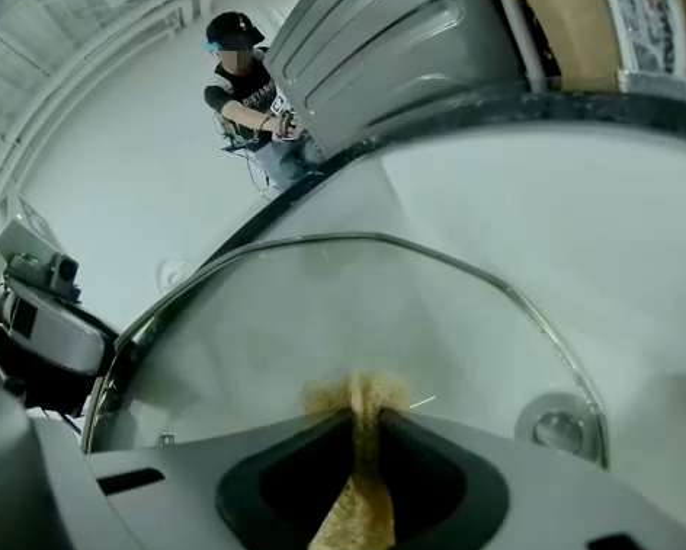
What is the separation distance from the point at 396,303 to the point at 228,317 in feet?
0.478

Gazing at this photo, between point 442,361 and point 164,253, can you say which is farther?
point 164,253

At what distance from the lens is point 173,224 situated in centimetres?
171.3

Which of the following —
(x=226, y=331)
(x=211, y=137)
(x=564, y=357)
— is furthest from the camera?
(x=211, y=137)

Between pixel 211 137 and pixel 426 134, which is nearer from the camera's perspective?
pixel 426 134

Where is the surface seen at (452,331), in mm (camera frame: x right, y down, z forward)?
(86, 43, 156)

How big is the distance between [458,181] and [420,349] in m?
0.132

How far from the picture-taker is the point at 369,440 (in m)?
0.091

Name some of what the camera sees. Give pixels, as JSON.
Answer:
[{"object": "yellow-brown scrub sponge", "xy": [350, 512]}]

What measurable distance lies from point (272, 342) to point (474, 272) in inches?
7.16

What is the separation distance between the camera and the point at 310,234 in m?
0.199

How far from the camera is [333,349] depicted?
170 mm

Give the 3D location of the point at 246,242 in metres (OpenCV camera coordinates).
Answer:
(-0.082, -0.029, 0.184)

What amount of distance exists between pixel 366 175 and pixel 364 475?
0.775 feet

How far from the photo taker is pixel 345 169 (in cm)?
20.6

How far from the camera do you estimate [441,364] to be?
14.4 centimetres

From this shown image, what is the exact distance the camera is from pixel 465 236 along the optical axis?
16.8 centimetres

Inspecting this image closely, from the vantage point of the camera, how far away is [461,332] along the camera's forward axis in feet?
0.501
